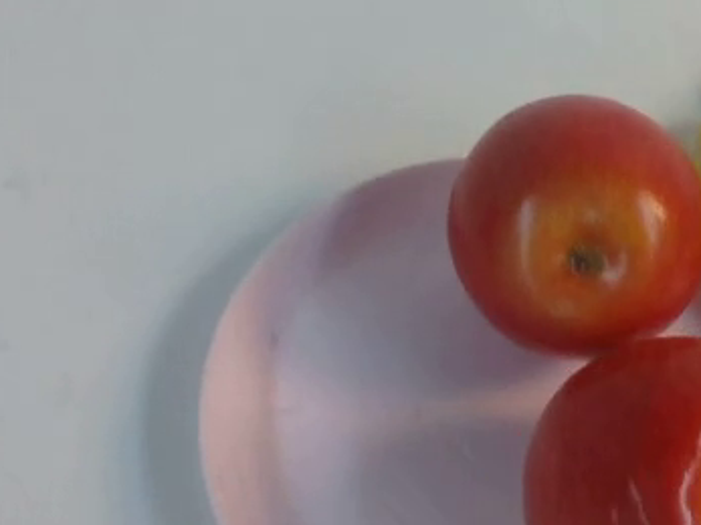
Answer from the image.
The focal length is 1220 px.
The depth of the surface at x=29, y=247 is 42.5 centimetres.
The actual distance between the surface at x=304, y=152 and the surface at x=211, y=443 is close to 12.3 centimetres.
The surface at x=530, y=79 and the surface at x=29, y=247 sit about 19.3 centimetres from each other.
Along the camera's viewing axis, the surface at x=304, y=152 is 44.6 centimetres out.
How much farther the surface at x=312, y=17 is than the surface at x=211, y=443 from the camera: 11.6 centimetres.
